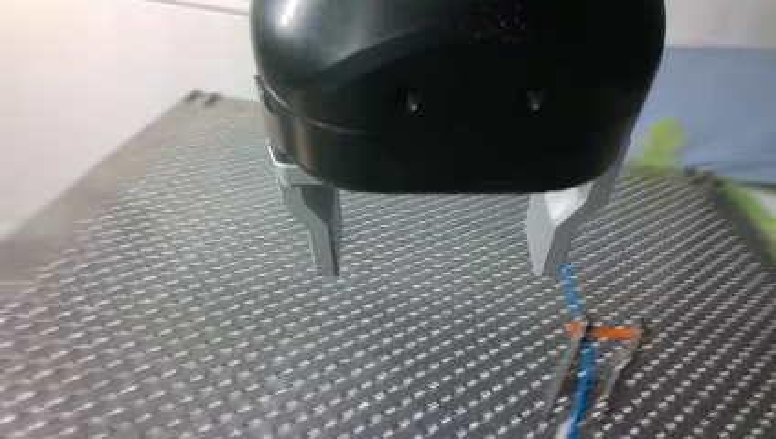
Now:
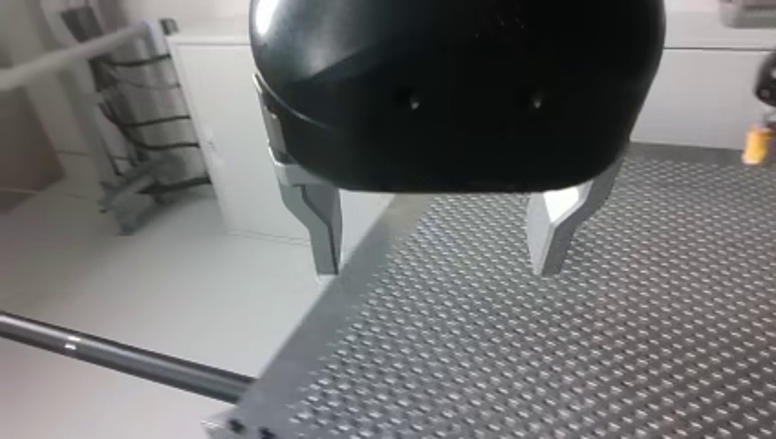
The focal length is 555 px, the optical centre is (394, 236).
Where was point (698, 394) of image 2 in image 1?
[413, 370]
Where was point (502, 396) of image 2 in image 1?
[192, 387]
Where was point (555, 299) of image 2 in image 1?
[282, 273]
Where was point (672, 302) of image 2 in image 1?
[403, 276]
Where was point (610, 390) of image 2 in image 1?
[322, 372]
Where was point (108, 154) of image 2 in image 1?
out of view
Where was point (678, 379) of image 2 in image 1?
[396, 355]
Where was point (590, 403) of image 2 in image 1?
[297, 388]
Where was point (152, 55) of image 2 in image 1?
out of view
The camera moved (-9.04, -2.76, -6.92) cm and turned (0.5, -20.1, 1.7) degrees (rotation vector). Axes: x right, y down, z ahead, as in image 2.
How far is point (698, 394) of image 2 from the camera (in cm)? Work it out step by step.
Match in image 1: (413, 370)
Lens distortion: small
Without the rotation = (413, 370) rotated by (-0.5, 20.1, -1.7) degrees = (624, 382)
Parallax in x = 624 - 698 = -74 px
Pixels from centre = 624 - 394 = 230 px
Depth = (focal length * move right - pixels from centre * move ahead) / parallax = (555 * (-9.04) - 230 * (-6.92)) / (-74) = (-5017.2 - (-1591.6)) / (-74) = -3425.6 / (-74) = 46.3 cm
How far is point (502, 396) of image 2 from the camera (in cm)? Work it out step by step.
Match in image 1: (192, 387)
Lens distortion: small
Without the rotation = (192, 387) rotated by (-0.5, 20.1, -1.7) degrees = (399, 386)
Parallax in x = 399 - 502 = -103 px
Pixels from centre = 399 - 394 = 5 px
Depth = (focal length * move right - pixels from centre * move ahead) / parallax = (555 * (-9.04) - 5 * (-6.92)) / (-103) = (-5017.2 - (-34.6)) / (-103) = -4982.6 / (-103) = 48.4 cm
